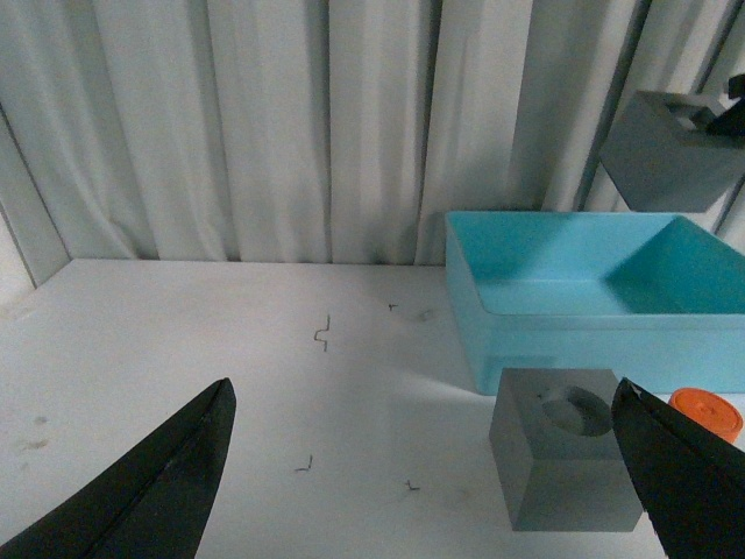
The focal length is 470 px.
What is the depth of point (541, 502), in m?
0.321
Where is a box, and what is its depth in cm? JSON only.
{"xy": [565, 480], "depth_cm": 30.6}
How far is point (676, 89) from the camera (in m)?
0.531
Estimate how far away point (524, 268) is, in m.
0.641
